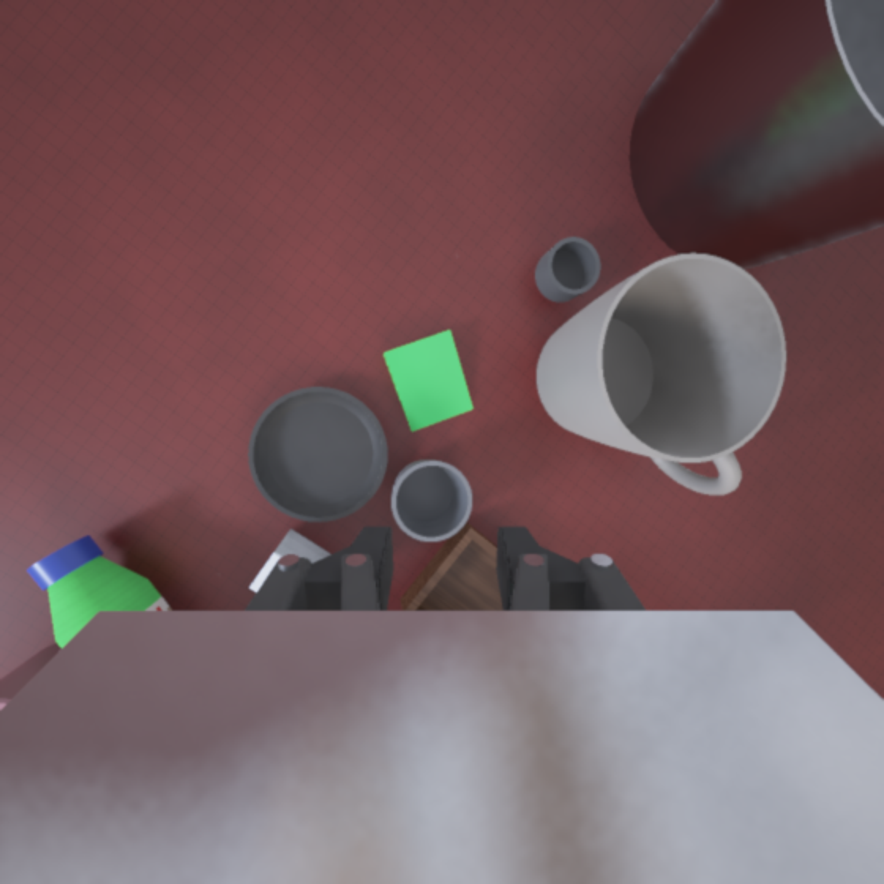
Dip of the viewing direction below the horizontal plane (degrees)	81 degrees
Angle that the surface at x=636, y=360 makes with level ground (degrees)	0 degrees
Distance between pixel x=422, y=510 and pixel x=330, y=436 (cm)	7 centimeters
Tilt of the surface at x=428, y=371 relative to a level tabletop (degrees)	15 degrees
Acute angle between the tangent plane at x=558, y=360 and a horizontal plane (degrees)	85 degrees
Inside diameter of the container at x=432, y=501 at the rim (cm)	4 centimeters
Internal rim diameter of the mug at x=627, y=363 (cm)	9 centimeters
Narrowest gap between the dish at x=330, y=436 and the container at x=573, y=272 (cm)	13 centimeters
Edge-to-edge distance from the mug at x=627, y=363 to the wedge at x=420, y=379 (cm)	5 centimeters
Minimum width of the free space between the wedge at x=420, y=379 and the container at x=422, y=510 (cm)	2 centimeters
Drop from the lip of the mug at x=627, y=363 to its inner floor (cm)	9 centimeters
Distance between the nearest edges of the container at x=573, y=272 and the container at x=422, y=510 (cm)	13 centimeters
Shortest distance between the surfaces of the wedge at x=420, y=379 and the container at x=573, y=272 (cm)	7 centimeters
